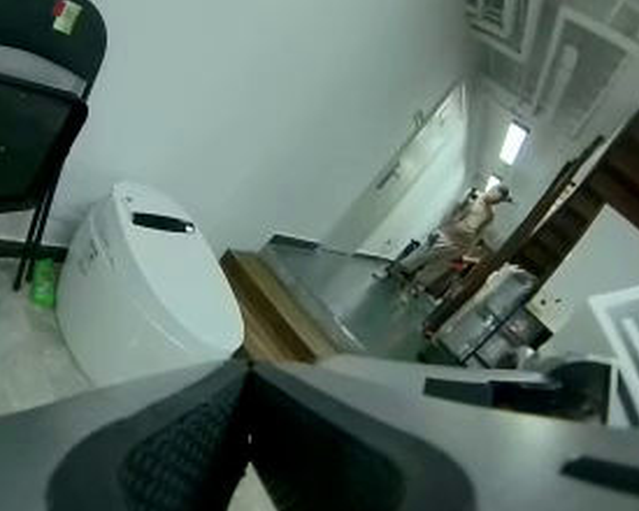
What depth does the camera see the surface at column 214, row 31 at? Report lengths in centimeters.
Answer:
101.7 cm
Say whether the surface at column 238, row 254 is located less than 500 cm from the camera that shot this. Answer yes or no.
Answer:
yes
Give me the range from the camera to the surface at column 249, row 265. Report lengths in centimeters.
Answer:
220.9 cm
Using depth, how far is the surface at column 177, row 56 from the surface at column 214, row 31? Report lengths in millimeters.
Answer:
166 mm
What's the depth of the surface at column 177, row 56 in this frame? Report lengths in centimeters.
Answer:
98.9 cm
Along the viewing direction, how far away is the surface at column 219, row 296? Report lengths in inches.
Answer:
44.5 in
